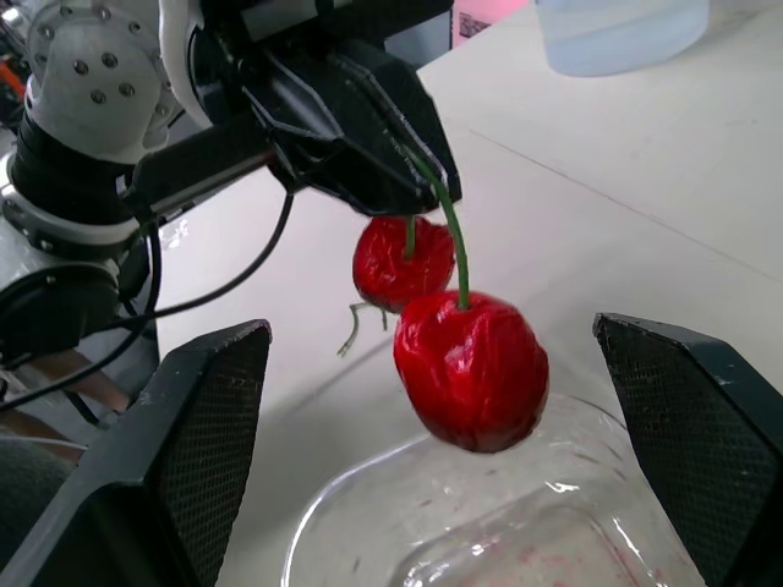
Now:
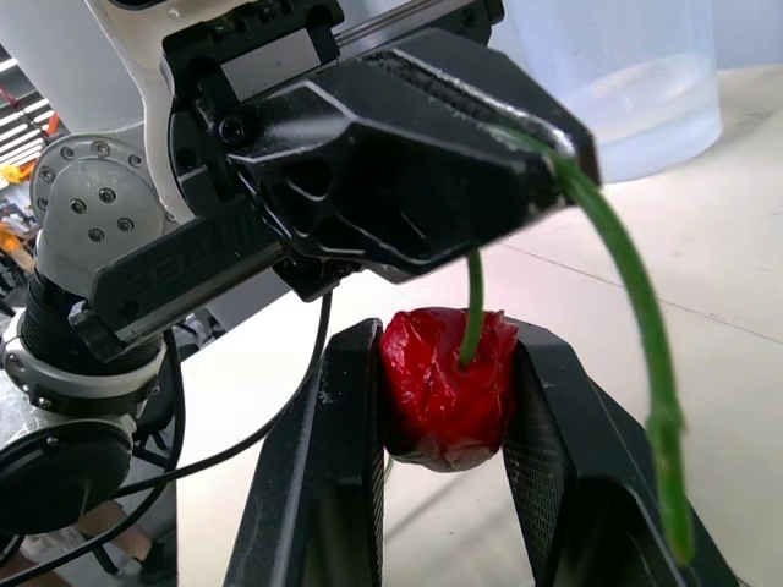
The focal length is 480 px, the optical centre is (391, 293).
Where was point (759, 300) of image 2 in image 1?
[694, 204]
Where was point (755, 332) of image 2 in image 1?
[684, 232]
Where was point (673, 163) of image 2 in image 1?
[652, 61]
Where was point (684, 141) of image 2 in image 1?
[666, 37]
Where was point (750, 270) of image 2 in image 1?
[694, 176]
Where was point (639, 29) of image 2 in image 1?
out of view
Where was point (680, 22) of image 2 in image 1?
out of view
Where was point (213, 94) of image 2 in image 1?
moved
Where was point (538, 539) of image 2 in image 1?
on the gripper
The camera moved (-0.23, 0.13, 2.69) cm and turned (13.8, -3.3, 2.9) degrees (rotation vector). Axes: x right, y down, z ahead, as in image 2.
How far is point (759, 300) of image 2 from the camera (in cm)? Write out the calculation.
Same point in image 1: (694, 204)
Lens distortion: small
With the camera's turn undone = (694, 204) rotated by (-13.8, 3.3, -2.9) degrees = (726, 303)
Parallax in x = 726 - 759 = -33 px
Pixels from centre = 726 - 391 = 335 px
Depth = (focal length * move right - pixels from centre * move ahead) / parallax = (480 * (-0.23) - 335 * 2.69) / (-33) = (-110.4 - 901.15) / (-33) = -1011.55 / (-33) = 30.7 cm
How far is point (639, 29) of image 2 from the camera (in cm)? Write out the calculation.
Same point in image 1: out of view, so can't triangulate
Estimated depth: about 42.1 cm
